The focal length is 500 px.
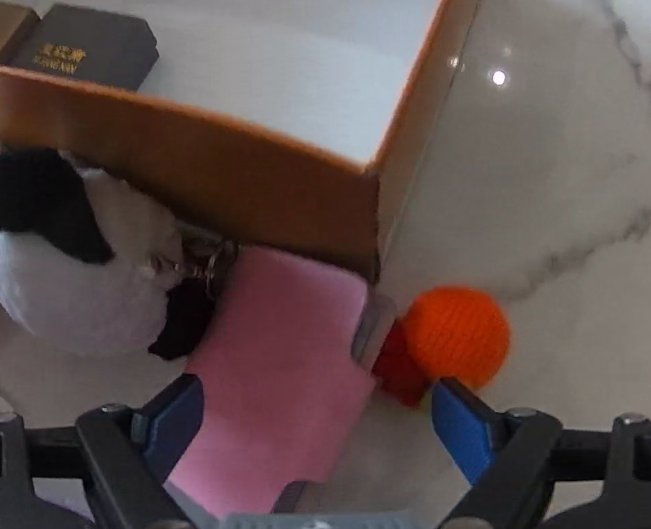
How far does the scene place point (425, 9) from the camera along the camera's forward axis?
257 mm

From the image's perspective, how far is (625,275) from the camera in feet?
0.708

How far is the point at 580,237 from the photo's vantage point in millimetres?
223

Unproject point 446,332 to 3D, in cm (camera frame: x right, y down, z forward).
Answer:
(4.6, 2.6, 18.6)

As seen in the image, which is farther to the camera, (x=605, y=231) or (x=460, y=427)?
(x=605, y=231)

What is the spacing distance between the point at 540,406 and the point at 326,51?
8.20 inches

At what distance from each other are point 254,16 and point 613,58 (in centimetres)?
21.4

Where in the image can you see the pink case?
(284, 372)

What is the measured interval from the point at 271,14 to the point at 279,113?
70mm

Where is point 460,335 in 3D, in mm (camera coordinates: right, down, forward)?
(51, 27, 185)

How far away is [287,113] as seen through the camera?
0.809 ft

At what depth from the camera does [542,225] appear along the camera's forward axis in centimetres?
22.7

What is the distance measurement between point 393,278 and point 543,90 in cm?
13.6

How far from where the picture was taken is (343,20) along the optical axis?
0.849ft

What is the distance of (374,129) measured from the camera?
241mm

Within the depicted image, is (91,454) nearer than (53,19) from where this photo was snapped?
Yes

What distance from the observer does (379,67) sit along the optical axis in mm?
249

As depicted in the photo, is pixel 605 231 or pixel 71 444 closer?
pixel 71 444
